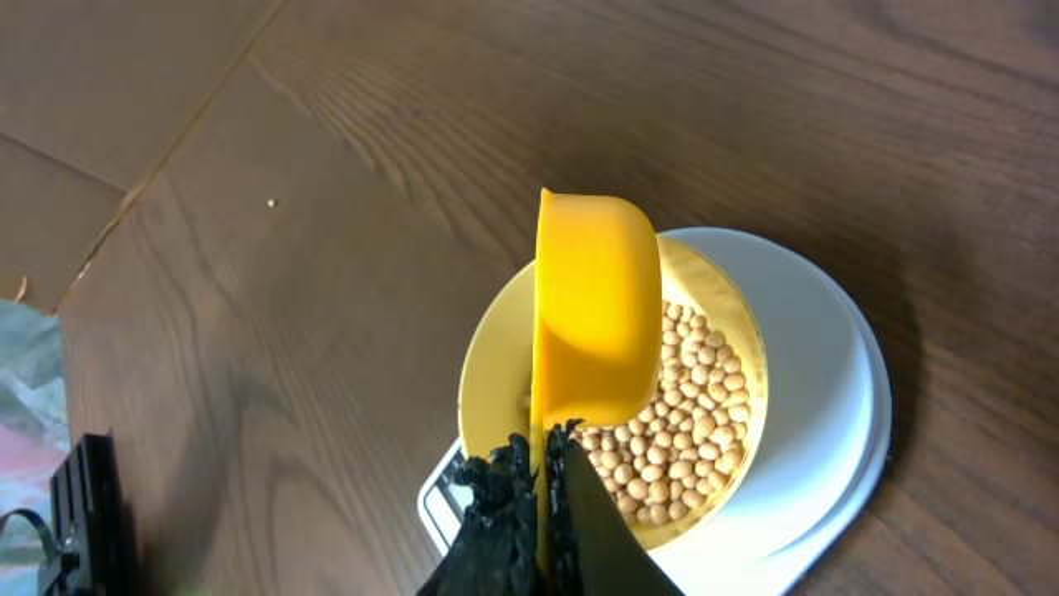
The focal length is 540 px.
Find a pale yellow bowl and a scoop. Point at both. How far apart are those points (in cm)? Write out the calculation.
Pale yellow bowl: pixel (697, 283), depth ≈ 20.4 cm
Scoop: pixel (598, 287), depth ≈ 13.1 cm
Difference across the image ≈ 4.8 cm
Depth difference = 20.4 − 13.1 = 7.3 cm
Total distance = √(difference across the image² + depth difference²) = √(4.8² + 7.3²) = 8.7 cm
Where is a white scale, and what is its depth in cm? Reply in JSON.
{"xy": [800, 499], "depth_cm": 18.6}
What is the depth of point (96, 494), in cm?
47.9
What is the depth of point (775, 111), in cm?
28.8
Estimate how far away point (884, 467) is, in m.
0.207
